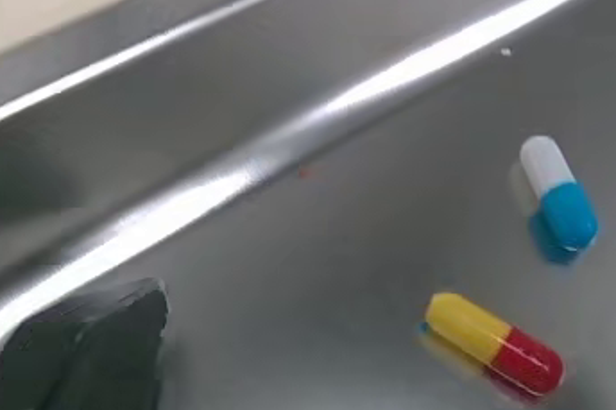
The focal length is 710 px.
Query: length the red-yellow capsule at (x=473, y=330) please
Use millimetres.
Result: around 23 millimetres
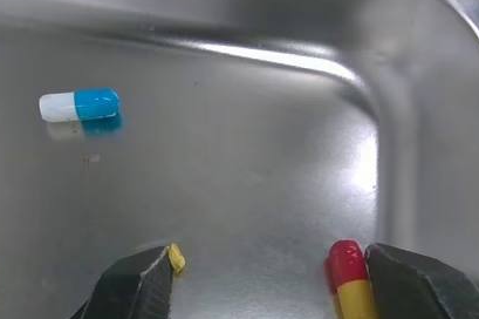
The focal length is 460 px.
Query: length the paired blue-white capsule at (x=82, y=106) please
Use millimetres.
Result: around 20 millimetres
